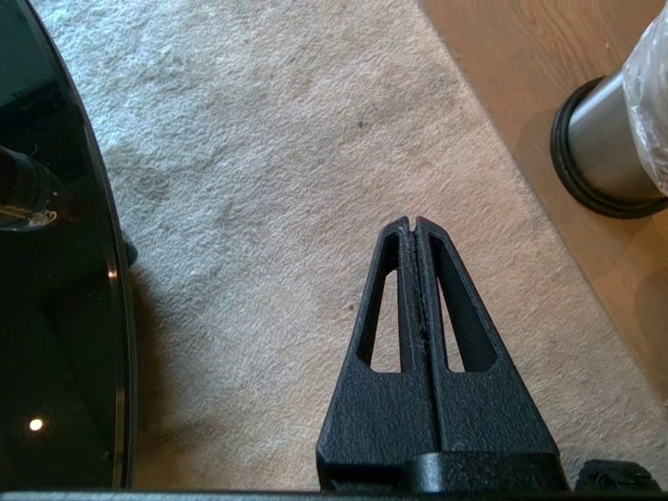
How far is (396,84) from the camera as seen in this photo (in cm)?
72.5

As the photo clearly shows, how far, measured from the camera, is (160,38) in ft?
2.490

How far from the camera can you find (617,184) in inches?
24.70

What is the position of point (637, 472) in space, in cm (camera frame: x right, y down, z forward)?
(40.9, 29.9, 57.3)

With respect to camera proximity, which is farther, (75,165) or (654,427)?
(654,427)

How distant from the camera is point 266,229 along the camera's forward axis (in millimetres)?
700

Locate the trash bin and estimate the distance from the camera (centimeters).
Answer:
[605, 152], 60.3 centimeters

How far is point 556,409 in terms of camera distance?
0.636 meters

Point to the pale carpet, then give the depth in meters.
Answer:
(275,173), 0.713 meters

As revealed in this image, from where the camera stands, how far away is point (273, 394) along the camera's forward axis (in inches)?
26.17

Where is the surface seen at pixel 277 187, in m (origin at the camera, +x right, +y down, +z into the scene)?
(-0.085, -0.095, 0.709)

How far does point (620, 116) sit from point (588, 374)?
365 mm

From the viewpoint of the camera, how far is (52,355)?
0.814 ft

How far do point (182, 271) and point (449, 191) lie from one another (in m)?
0.420

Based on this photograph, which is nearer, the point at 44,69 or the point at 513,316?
the point at 44,69

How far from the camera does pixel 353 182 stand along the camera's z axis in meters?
0.704

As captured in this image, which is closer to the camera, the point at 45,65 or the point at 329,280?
the point at 45,65

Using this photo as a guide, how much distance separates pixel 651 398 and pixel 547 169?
0.377m

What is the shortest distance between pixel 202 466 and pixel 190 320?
0.207m
